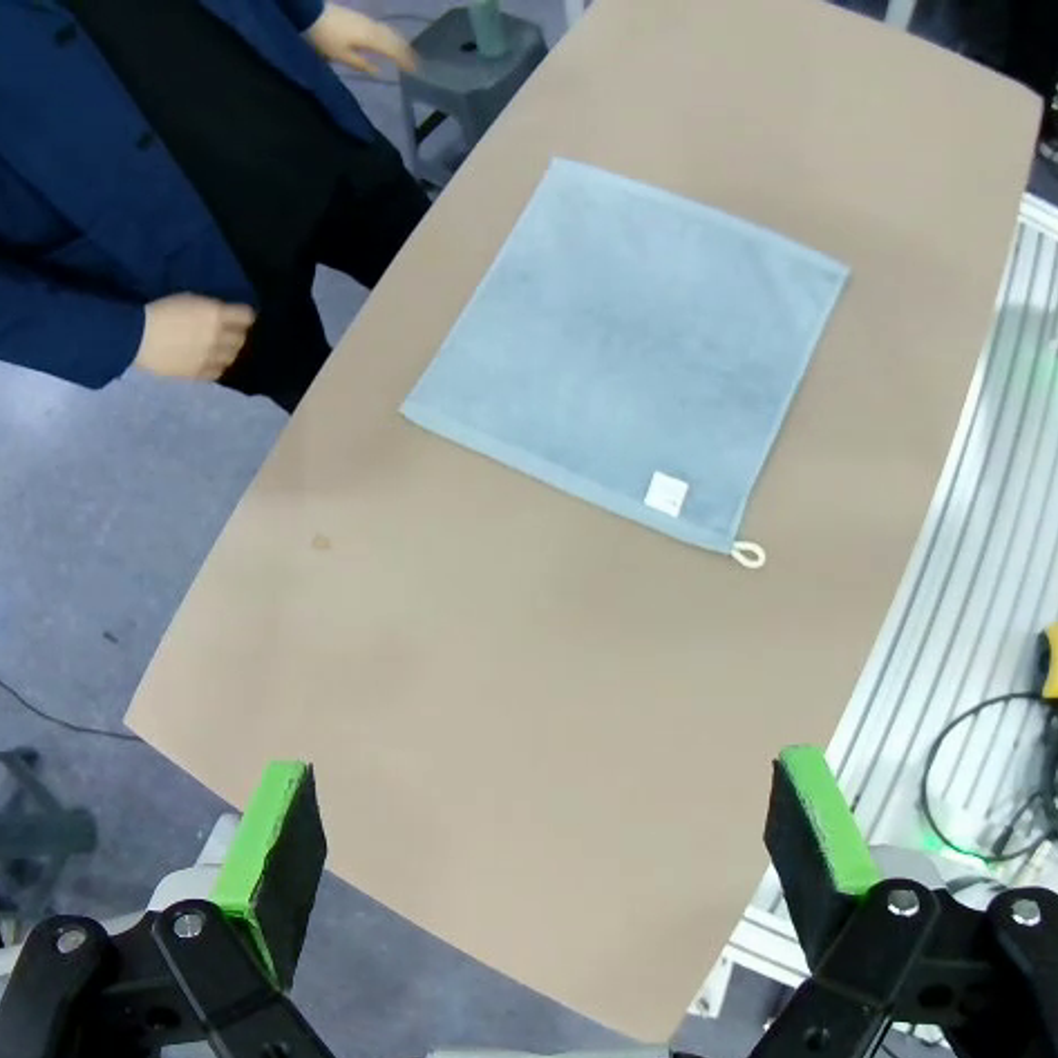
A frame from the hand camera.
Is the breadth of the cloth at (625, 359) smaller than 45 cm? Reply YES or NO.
YES
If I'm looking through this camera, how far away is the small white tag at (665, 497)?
72.8 cm from the camera.
